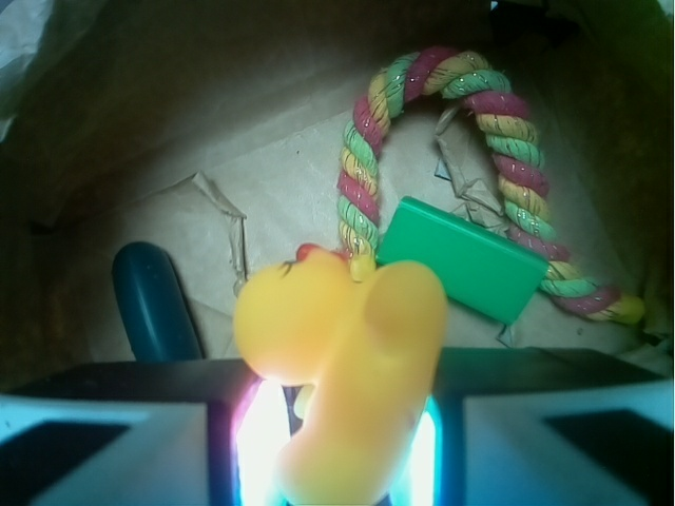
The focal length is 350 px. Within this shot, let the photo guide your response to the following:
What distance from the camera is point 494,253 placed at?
5.24 inches

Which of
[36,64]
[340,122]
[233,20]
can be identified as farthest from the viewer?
[340,122]

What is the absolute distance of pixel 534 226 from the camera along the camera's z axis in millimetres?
137

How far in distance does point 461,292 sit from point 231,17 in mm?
138

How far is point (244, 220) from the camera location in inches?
6.40

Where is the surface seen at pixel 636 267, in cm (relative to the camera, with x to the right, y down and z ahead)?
(13.6, 0.4, 13.8)

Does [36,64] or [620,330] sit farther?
[620,330]

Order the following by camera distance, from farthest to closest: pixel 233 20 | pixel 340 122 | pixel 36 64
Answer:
pixel 340 122 > pixel 233 20 > pixel 36 64

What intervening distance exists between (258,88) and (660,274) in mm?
190

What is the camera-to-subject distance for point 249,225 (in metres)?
0.16

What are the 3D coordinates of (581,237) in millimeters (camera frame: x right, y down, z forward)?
(113, -9, 144)

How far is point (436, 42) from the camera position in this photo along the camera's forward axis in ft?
0.49

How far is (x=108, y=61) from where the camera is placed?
116 mm

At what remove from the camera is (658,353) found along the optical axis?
12.2cm

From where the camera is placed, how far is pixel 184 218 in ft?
0.54

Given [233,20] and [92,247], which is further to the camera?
[92,247]

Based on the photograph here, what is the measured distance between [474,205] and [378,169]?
0.149 ft

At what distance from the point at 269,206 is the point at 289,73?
0.196 feet

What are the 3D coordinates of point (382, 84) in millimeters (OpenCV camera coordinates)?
(25, -70, 138)

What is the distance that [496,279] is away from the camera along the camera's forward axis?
0.13 meters

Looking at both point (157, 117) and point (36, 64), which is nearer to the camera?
point (36, 64)

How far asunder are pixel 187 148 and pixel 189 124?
0.43 inches
